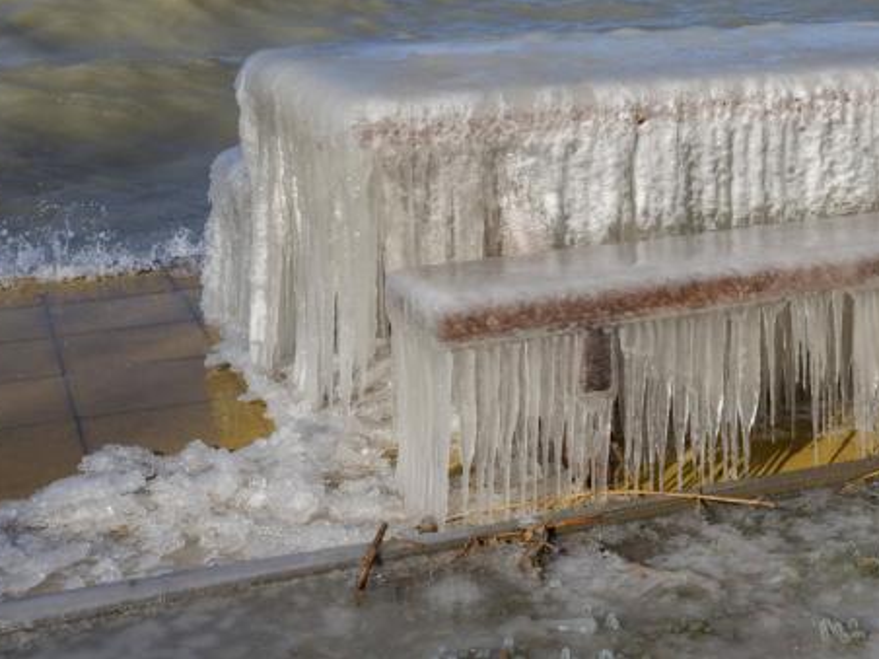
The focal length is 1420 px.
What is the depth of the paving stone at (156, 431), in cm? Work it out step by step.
Edge pixels: (84, 437), (214, 424)
Real size ≈ 37.0 cm
Apparent size = √((214 − 84)² + (437 − 424)²) = 131 px
Distance = focal length × real size / apparent size = 1420 × 37.0 / 131 = 401.1 cm
